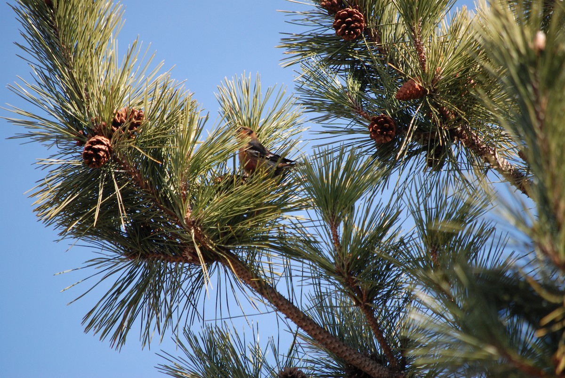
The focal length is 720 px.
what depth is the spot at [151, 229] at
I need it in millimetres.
Around 1412 millimetres.

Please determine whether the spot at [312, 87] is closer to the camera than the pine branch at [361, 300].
no

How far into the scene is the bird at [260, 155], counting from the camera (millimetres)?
Its depth is about 1547 millimetres.

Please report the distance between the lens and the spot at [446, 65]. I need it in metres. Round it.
I'd say 1.46 metres.

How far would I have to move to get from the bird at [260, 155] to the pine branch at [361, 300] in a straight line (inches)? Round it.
Around 16 inches.

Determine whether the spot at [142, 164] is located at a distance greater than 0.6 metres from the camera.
yes

